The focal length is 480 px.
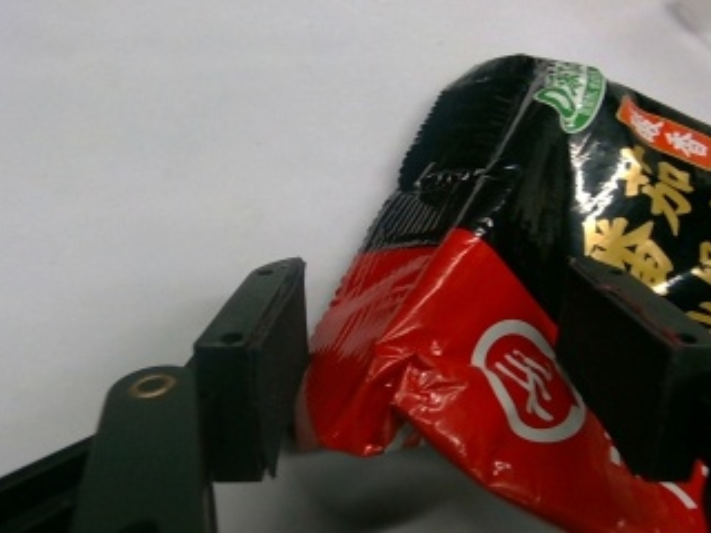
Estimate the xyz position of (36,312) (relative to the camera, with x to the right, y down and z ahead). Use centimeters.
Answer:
(-7.5, 1.1, 11.9)

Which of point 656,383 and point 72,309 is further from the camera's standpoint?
point 72,309

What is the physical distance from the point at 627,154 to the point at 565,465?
0.093m

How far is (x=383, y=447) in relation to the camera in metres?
0.083

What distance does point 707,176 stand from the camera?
13.3 centimetres

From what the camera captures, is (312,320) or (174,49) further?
(174,49)

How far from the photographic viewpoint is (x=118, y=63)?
0.553 feet

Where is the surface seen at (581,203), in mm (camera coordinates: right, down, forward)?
(59, -17, 123)

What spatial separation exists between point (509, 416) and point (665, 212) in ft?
0.263

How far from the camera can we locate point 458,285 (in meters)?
0.095

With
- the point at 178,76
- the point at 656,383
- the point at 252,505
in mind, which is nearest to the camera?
the point at 656,383

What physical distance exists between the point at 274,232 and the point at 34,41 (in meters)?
0.113

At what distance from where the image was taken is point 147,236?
133 millimetres

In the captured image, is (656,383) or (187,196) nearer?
(656,383)

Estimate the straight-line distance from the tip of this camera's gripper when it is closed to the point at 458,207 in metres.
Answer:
0.023

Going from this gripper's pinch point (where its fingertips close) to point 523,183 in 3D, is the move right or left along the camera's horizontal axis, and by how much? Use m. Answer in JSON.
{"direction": "right", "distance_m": 0.025}

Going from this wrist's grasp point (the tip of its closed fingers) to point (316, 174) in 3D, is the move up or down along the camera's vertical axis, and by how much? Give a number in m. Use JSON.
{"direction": "up", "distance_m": 0.036}

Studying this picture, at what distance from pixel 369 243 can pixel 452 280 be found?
0.035 m

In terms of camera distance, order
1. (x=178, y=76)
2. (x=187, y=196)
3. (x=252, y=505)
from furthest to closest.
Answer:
(x=178, y=76) → (x=187, y=196) → (x=252, y=505)

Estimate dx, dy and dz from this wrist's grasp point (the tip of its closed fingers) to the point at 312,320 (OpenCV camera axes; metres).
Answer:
(-0.027, 0.005, 0.003)

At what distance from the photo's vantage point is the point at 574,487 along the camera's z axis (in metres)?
0.082

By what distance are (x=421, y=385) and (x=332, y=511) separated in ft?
0.138

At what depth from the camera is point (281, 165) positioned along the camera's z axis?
5.99 inches

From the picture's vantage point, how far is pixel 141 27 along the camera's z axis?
0.180 meters

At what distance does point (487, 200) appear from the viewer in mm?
112

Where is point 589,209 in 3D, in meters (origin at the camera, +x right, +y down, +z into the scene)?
(0.061, -0.015, 0.122)
